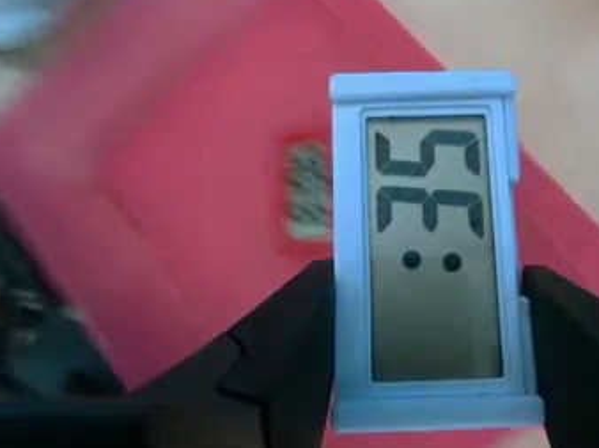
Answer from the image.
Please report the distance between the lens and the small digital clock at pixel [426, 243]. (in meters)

0.105 m

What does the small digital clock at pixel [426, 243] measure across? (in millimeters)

33 mm

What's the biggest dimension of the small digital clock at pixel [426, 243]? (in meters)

0.064 m

